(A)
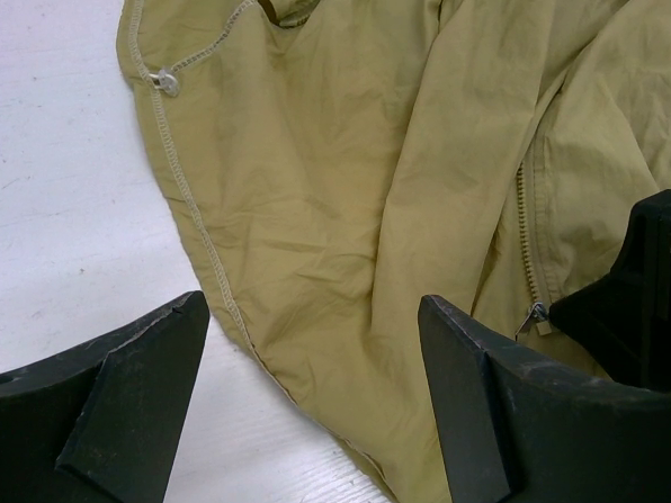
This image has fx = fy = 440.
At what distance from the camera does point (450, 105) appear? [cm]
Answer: 29.5 centimeters from the camera.
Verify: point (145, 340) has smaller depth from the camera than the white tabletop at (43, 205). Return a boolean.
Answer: true
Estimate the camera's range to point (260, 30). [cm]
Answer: 26.9 centimeters, roughly.
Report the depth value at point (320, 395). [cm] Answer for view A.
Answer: Close to 23.6 centimeters.
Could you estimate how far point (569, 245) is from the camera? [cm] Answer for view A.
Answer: Point (569, 245) sits about 28.2 centimeters away.
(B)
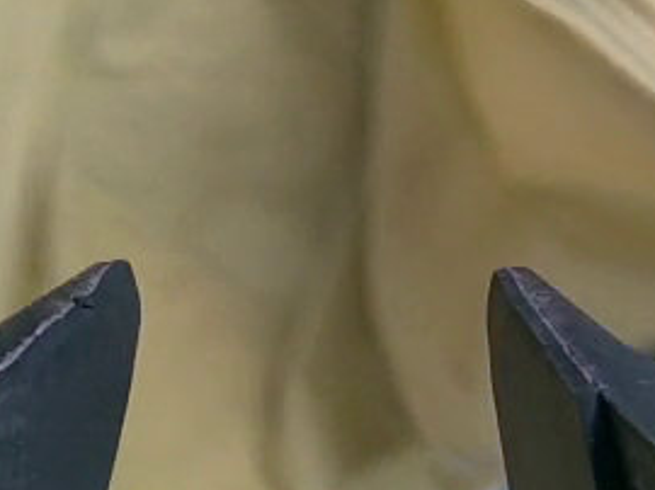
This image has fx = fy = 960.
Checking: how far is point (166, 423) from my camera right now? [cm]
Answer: Somewhere near 29.0 centimeters.
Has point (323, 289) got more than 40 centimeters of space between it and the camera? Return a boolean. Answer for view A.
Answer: false
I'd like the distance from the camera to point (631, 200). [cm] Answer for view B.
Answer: Roughly 22.8 centimeters.
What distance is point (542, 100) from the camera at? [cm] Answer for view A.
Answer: Looks like 30.6 centimeters.
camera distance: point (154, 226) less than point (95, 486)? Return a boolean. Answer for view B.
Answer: false
